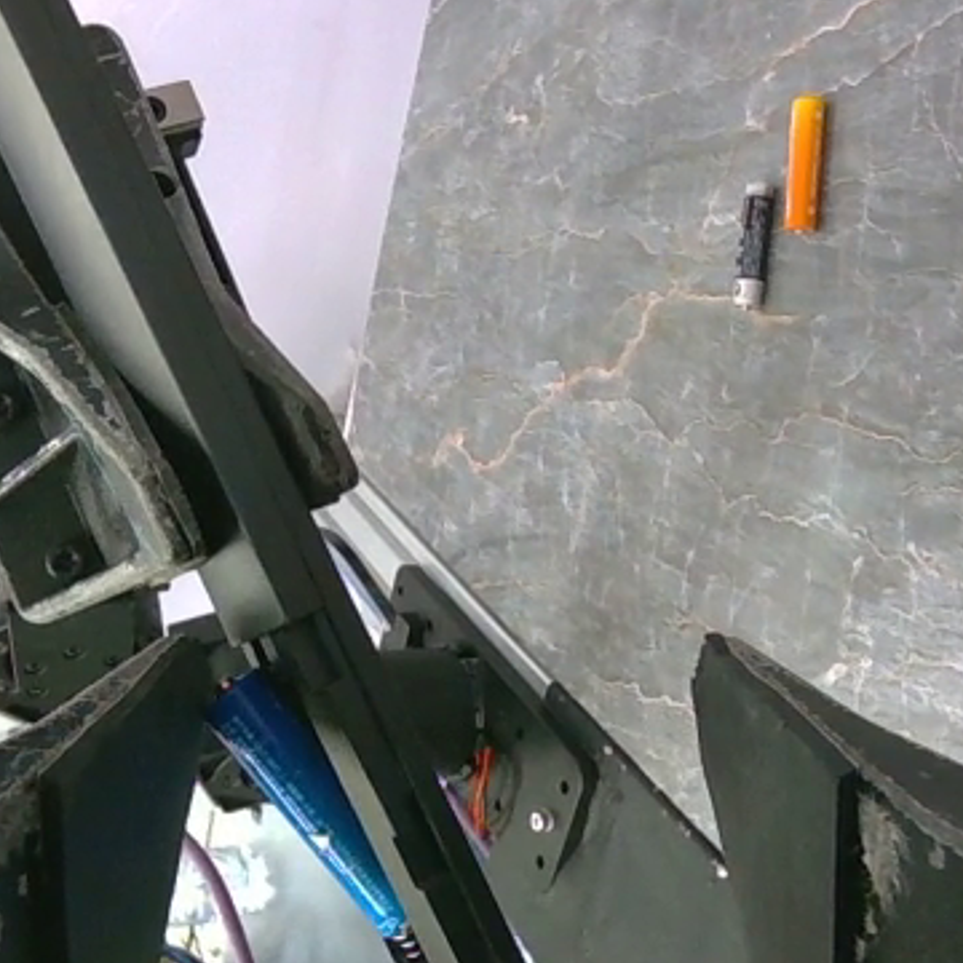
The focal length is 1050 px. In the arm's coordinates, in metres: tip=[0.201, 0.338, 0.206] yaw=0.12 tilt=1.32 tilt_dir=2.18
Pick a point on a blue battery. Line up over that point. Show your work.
Blue battery: at (274, 744)
Where the gripper would land: (447, 659)
Gap right in the picture: about -0.010 m
Gap up in the picture: about -0.012 m
Picture right, in the arm's axes = (cos(yaw), sin(yaw)) = (cos(0.12), sin(0.12)) = (0.993, 0.120)
Picture up, in the arm's axes = (-sin(yaw), cos(yaw)) = (-0.120, 0.993)
Move = gap right * picture right + gap up * picture up = -0.010 * (0.993, 0.120) + (-0.012) * (-0.120, 0.993) = (-0.008, -0.013) m
Goal = tip + move = (0.201, 0.338) + (-0.008, -0.013) = (0.193, 0.325) m
Distance to move = sqrt((-0.008)^2 + (-0.013)^2) = 0.015 m
Lined up to begin with (within 0.02 m)? 0.015 < 0.02, so yes
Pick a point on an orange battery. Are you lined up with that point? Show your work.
Orange battery: at (809, 108)
Where the gripper would land: (447, 659)
Gap right in the picture: about -0.089 m, after correcting for the viewing angle (in raw pixels, the point is right of the landing spot)
Gap up in the picture: about 0.180 m
Picture right, in the arm's axes = (cos(yaw), sin(yaw)) = (cos(0.12), sin(0.12)) = (0.993, 0.120)
Picture up, in the arm's axes = (-sin(yaw), cos(yaw)) = (-0.120, 0.993)
Move = gap right * picture right + gap up * picture up = -0.089 * (0.993, 0.120) + 0.180 * (-0.120, 0.993) = (-0.110, 0.168) m
Goal = tip + move = (0.201, 0.338) + (-0.110, 0.168) = (0.091, 0.506) m
Distance to move = sqrt((-0.110)^2 + 0.168^2) = 0.201 m
Lined up (within 0.02 m)? 0.201 >= 0.02, so no
